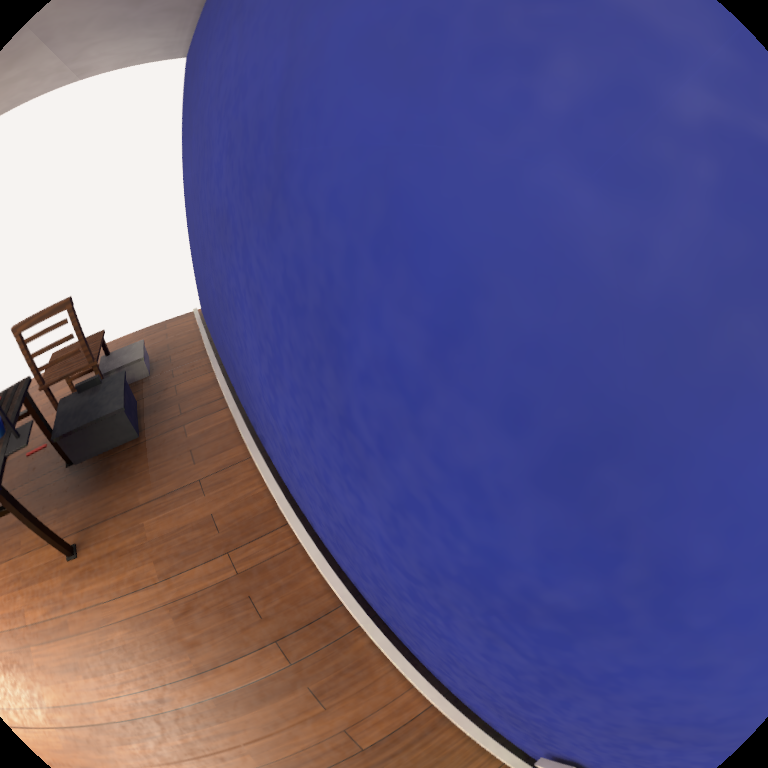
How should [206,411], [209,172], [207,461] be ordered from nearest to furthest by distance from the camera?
1. [209,172]
2. [207,461]
3. [206,411]

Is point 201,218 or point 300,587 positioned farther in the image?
point 201,218

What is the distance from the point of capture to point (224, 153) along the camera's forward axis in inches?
27.36

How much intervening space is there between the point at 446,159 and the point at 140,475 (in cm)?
221.0

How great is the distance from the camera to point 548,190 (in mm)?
152

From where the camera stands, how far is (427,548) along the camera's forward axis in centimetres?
46.9

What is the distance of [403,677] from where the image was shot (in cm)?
89.2

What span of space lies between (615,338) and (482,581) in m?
0.38

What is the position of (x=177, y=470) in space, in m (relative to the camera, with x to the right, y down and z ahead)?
(-1.302, 0.545, 1.575)

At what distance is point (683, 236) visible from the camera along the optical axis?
9.6cm

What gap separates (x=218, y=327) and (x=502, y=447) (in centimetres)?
209.8

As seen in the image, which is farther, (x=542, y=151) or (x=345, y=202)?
(x=345, y=202)

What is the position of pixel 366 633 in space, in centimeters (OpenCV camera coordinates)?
(-7.8, 111.9, 105.4)

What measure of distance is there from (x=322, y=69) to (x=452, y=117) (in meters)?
0.26

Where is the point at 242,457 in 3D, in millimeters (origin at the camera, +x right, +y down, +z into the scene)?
(-884, 459, 1738)

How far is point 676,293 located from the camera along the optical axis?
0.11 meters

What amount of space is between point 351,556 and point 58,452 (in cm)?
224.5

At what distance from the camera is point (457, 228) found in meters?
0.22

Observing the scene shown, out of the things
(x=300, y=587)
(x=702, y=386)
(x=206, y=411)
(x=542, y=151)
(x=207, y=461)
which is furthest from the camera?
(x=206, y=411)

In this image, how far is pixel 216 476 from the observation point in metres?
1.60

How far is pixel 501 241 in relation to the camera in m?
0.20

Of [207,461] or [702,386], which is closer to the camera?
[702,386]
